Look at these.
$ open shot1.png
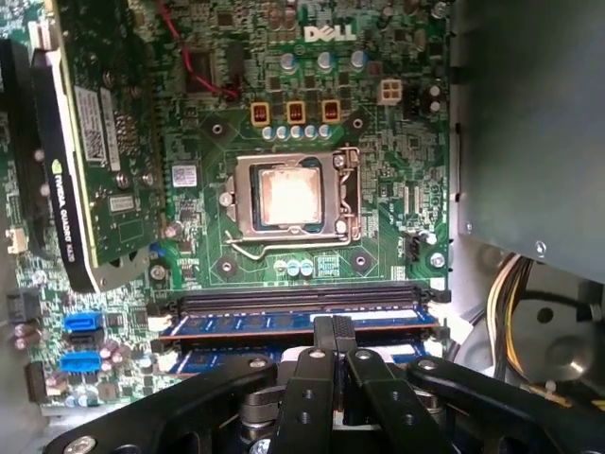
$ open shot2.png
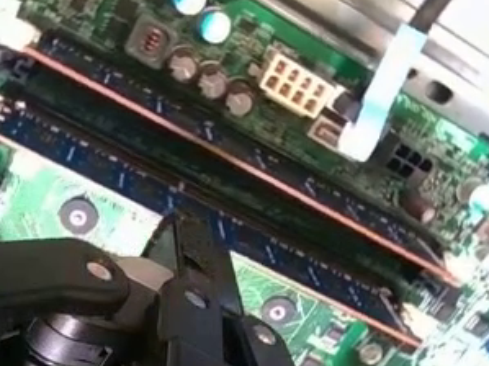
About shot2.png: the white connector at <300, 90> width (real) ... 11mm
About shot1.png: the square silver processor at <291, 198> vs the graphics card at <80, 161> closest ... The graphics card
